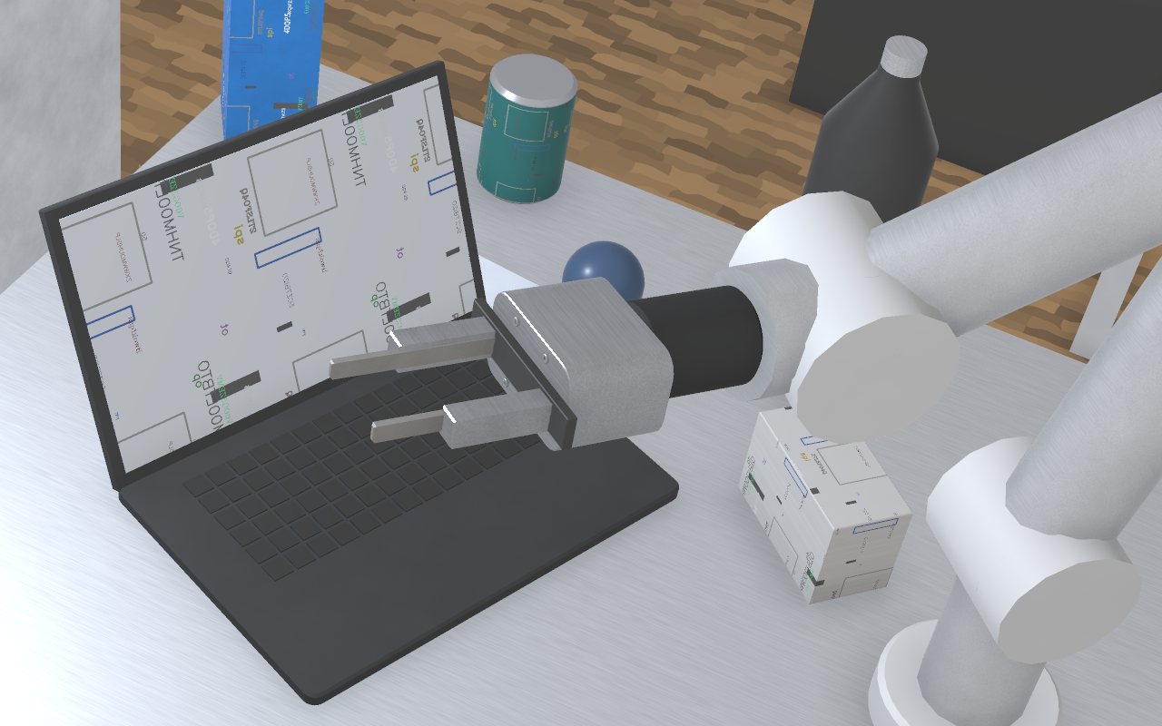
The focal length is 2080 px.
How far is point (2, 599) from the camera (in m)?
1.391
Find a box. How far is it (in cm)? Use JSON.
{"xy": [823, 507], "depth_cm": 145.5}
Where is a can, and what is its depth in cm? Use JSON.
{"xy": [526, 128], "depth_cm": 172.7}
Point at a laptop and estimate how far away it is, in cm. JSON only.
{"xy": [255, 413], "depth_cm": 152.4}
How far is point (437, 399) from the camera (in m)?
1.573
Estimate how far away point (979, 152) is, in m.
3.128
